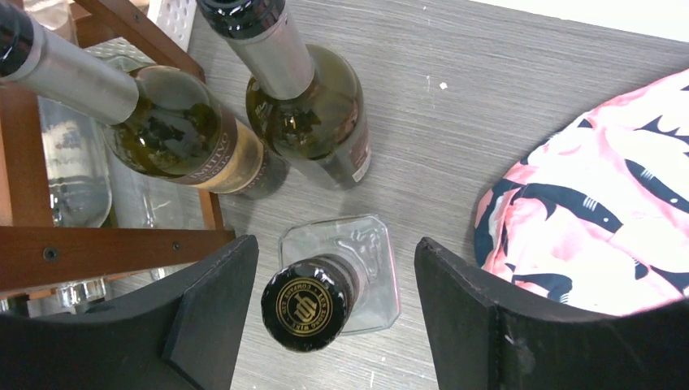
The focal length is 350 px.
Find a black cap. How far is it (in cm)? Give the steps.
Pixel: (240, 18)
Endpoints: (206, 19), (277, 19)
Size in the image = 277 - 206 = 71 px
Real size ≈ 2.4 cm
Distance from the camera = focal length * real size / size in the image = 350 * 2.4 / 71 = 11.8 cm
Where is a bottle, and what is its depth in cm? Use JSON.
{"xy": [305, 95], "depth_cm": 18.3}
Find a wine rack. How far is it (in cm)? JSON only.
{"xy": [51, 255], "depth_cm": 17.4}
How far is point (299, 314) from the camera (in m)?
0.111
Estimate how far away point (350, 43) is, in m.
0.411
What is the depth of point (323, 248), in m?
0.189
